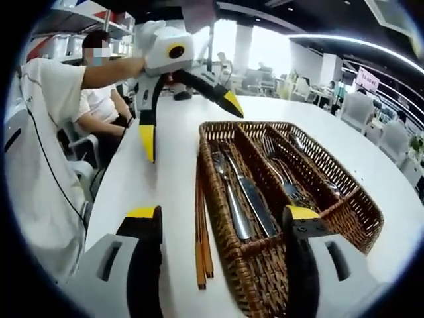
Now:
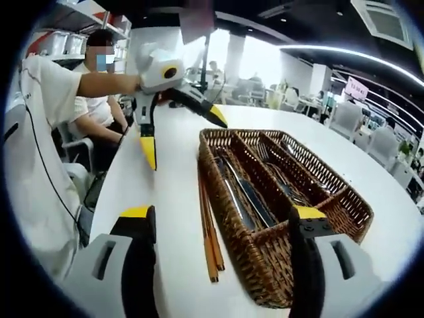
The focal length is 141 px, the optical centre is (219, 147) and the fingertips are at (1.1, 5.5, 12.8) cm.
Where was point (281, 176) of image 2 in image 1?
[287, 174]
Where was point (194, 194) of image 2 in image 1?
[191, 194]
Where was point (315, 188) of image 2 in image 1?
[323, 188]
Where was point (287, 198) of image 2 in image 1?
[288, 199]
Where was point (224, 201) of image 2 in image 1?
[217, 205]
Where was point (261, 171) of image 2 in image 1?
[264, 169]
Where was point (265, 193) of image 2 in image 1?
[267, 194]
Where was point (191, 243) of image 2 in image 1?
[184, 246]
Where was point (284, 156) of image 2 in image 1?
[292, 151]
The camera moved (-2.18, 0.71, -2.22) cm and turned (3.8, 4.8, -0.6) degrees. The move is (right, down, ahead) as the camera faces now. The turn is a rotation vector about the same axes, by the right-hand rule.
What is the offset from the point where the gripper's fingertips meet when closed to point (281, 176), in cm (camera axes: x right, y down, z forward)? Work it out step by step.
Match in image 1: (287, 174)
Lens distortion: small
Without the rotation = (287, 174) rotated by (-3.8, -4.8, 0.6) degrees = (274, 183)
Parallax in x = 274 - 281 = -7 px, too small to triangulate
Estimated depth: about 26.9 cm
Right of the camera: about 12.9 cm
Down from the camera: about 6.0 cm
From the fingertips = (right, down, depth) - fingertips = (12.9, 6.0, 26.9) - (1.1, 5.5, 12.8) = (11.8, 0.5, 14.1) cm
Between the fingers? no
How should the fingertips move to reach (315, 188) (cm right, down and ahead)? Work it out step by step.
Match in image 1: (323, 188)
Lens distortion: too large to triangulate
Estimated depth: about 20.5 cm
Right of the camera: about 17.4 cm
Down from the camera: about 7.4 cm
From the fingertips = (right, down, depth) - fingertips = (17.4, 7.4, 20.5) - (1.1, 5.5, 12.8) = (16.3, 1.9, 7.7) cm
Between the fingers? no
